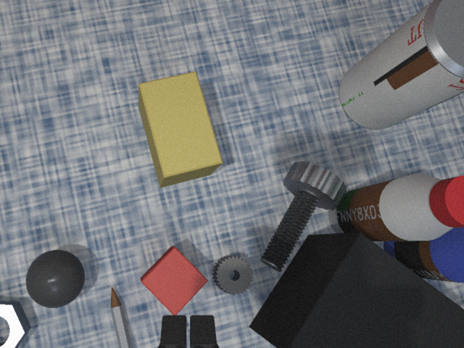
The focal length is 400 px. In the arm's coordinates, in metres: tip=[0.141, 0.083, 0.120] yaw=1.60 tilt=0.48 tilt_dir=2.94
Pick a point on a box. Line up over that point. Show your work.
Box: pixel (360, 302)
Spot straight below the gripper: (161, 280)
Gap right in the image ≈ 0.127 m
Gap up in the image ≈ -0.011 m
Image right, in the arm's axes = (cos(yaw), sin(yaw)) = (cos(1.60), sin(1.60)) = (-0.029, 1.000)
Image up, in the arm's axes = (-sin(yaw), cos(yaw)) = (-1.000, -0.029)
Move = gap right × image right + gap up × image up = 0.127 × (-0.029, 1.000) + (-0.011) × (-1.000, -0.029) = (0.007, 0.127) m
Target = tip + move = (0.141, 0.083) + (0.007, 0.127) = (0.148, 0.210) m
Distance to move = √(0.007² + 0.127²) = 0.127 m
Lined up before moving (within 0.02 m)? 0.127 ≥ 0.02, so no
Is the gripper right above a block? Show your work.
Block: pixel (178, 129)
Spot straight below the gripper: (161, 280)
Gap right in the image ≈ 0.011 m
Gap up in the image ≈ 0.111 m
Image right, in the arm's axes = (cos(yaw), sin(yaw)) = (cos(1.60), sin(1.60)) = (-0.029, 1.000)
Image up, in the arm's axes = (-sin(yaw), cos(yaw)) = (-1.000, -0.029)
Move = gap right × image right + gap up × image up = 0.011 × (-0.029, 1.000) + 0.111 × (-1.000, -0.029) = (-0.111, 0.008) m
Target = tip + move = (0.141, 0.083) + (-0.111, 0.008) = (0.030, 0.091) m
Distance to move = √((-0.111)² + 0.008²) = 0.111 m
Lined up (within 0.02 m)? 0.111 ≥ 0.02, so no
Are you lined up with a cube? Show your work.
Cube: pixel (173, 280)
Spot straight below the gripper: (161, 280)
Gap right in the image ≈ 0.009 m
Gap up in the image ≈ 0.001 m
Image right, in the arm's axes = (cos(yaw), sin(yaw)) = (cos(1.60), sin(1.60)) = (-0.029, 1.000)
Image up, in the arm's axes = (-sin(yaw), cos(yaw)) = (-1.000, -0.029)
Move = gap right × image right + gap up × image up = 0.009 × (-0.029, 1.000) + 0.001 × (-1.000, -0.029) = (-0.001, 0.009) m
Target = tip + move = (0.141, 0.083) + (-0.001, 0.009) = (0.140, 0.092) m
Distance to move = √((-0.001)² + 0.009²) = 0.009 m
Lined up (within 0.02 m)? 0.009 < 0.02, so yes
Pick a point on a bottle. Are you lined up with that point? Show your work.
Bottle: pixel (412, 208)
Spot straight below the gripper: (161, 280)
Gap right in the image ≈ 0.156 m
Gap up in the image ≈ 0.049 m
Image right, in the arm's axes = (cos(yaw), sin(yaw)) = (cos(1.60), sin(1.60)) = (-0.029, 1.000)
Image up, in the arm's axes = (-sin(yaw), cos(yaw)) = (-1.000, -0.029)
Move = gap right × image right + gap up × image up = 0.156 × (-0.029, 1.000) + 0.049 × (-1.000, -0.029) = (-0.054, 0.155) m
Target = tip + move = (0.141, 0.083) + (-0.054, 0.155) = (0.087, 0.238) m
Distance to move = √((-0.054)² + 0.155²) = 0.164 m
Lined up (within 0.02 m)? 0.164 ≥ 0.02, so no
